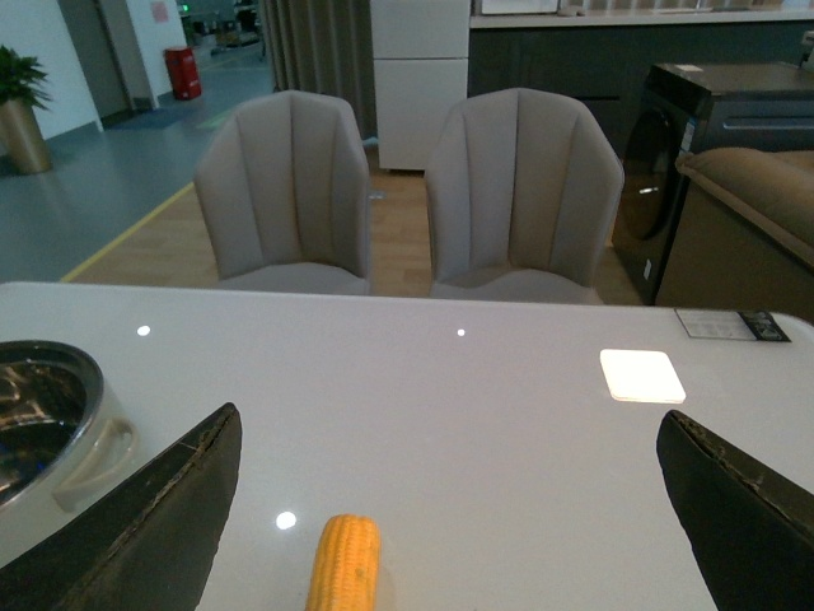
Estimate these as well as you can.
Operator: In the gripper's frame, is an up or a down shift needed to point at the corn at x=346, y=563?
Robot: Down.
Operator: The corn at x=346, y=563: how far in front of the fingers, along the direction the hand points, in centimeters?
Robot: 15.7 cm.
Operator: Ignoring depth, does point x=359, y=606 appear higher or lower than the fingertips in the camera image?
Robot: Lower.
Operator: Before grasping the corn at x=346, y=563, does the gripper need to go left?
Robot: Yes.
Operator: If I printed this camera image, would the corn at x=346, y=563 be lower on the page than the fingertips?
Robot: Yes.
